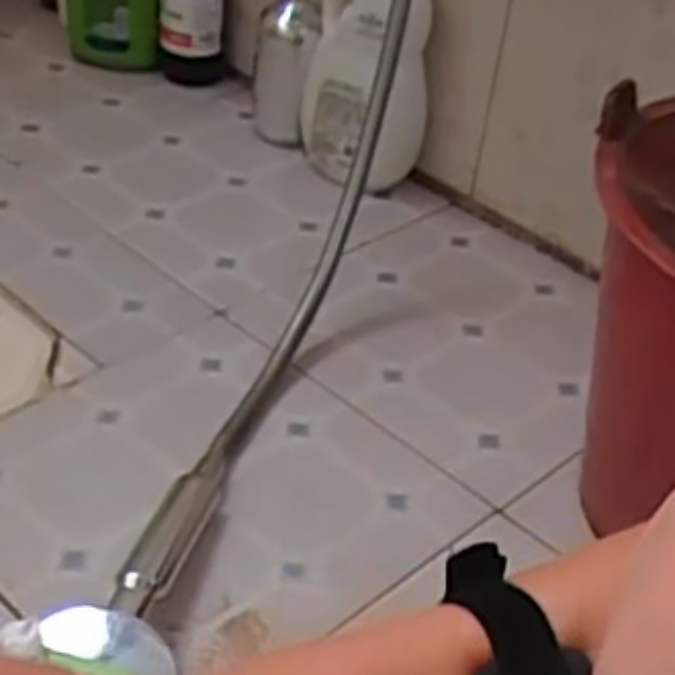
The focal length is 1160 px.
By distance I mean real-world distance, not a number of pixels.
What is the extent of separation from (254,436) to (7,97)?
0.557 metres

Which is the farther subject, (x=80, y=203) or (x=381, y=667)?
(x=80, y=203)

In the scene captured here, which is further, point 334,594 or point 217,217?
point 217,217

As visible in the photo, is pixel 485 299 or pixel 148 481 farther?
pixel 485 299

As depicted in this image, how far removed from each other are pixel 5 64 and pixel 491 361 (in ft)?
2.123

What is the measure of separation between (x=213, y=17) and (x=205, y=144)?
152 millimetres

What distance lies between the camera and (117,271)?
0.990 metres

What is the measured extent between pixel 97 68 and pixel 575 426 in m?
0.672

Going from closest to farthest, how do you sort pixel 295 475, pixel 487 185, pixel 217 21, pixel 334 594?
pixel 334 594
pixel 295 475
pixel 487 185
pixel 217 21

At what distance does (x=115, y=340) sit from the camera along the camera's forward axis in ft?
3.008

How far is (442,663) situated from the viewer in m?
0.335

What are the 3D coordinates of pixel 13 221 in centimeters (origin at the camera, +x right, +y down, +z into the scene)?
(-28.4, -10.0, 102.9)

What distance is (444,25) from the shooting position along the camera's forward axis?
41.61 inches

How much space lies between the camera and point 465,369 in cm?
94.2

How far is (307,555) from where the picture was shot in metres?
0.755

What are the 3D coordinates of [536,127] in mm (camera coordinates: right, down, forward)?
(180, -188, 1064)

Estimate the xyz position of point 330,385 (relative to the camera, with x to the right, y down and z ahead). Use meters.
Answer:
(-0.005, 0.037, 0.894)

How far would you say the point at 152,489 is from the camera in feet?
2.629

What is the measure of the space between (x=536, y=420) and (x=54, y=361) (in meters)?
0.374

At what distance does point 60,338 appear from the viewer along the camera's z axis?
0.919m

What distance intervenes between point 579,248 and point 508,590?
2.367ft

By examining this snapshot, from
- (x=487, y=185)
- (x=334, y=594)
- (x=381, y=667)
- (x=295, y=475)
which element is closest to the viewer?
(x=381, y=667)

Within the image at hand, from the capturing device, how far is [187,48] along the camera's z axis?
1.247m
